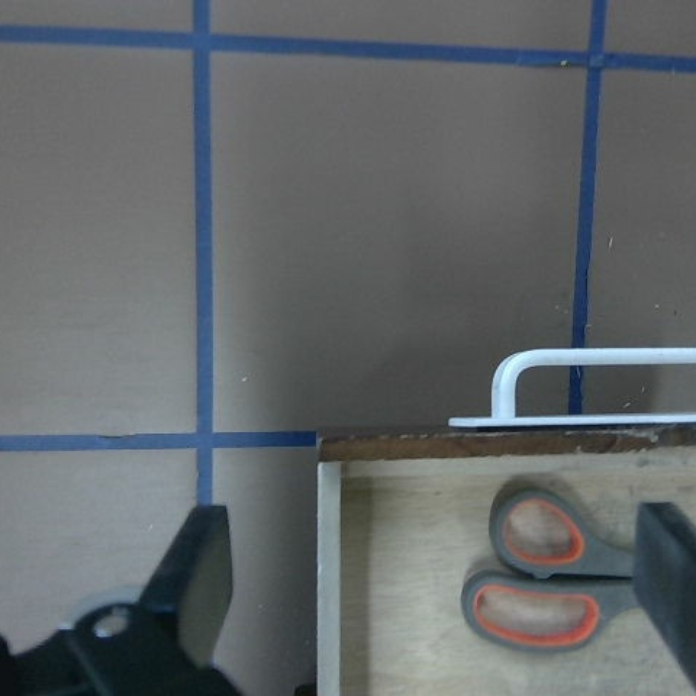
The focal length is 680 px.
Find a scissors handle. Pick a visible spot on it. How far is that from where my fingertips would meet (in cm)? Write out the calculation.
Where the fingertips would meet: at (433, 510), depth ≈ 15.9 cm
Scissors handle: at (532, 615), depth ≈ 34.0 cm
Forward = object depth − fingertip depth = 34.0 − 15.9 = 18.1 cm
Right of the fingertips ≈ 6.3 cm
Down from the fingertips ≈ 9.7 cm
Straight-line distance = √(forward² + right² + down²) = √(18.1² + 6.3² + 9.7²) = 21.5 cm
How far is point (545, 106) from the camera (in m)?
0.43
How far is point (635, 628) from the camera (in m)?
0.35
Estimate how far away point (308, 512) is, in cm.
43.8
